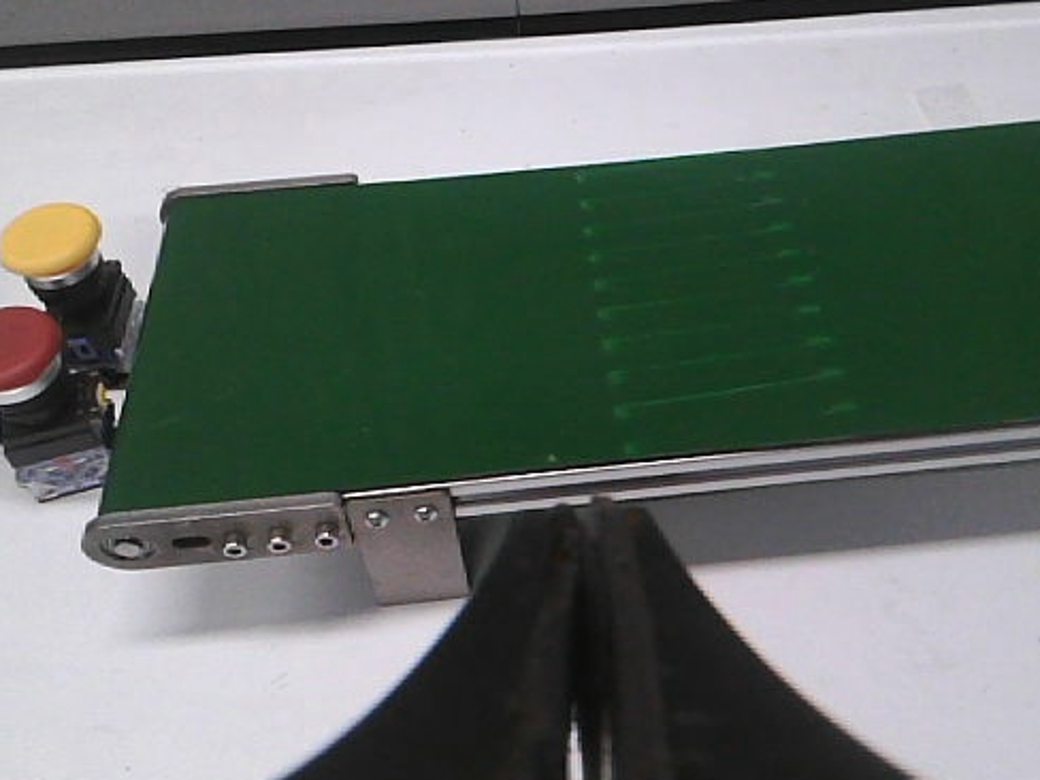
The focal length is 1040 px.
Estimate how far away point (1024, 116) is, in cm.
55.9
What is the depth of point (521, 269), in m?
0.395
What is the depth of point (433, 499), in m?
0.334
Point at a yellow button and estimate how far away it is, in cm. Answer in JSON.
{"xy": [50, 241], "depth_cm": 40.0}
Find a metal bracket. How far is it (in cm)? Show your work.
Position in the image: (403, 533)
Opposite edges: (360, 555), (456, 535)
Size in pixels = √((456 - 360)² + (555 - 535)²) = 98 px
Physical size ≈ 3.3 cm
Distance = focal length · physical size / size in pixels = 1040 · 3.3 / 98 = 35.0 cm
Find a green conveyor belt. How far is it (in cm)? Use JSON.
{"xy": [476, 327], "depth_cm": 37.6}
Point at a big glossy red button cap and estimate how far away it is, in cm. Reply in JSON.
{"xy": [7, 348], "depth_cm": 36.5}
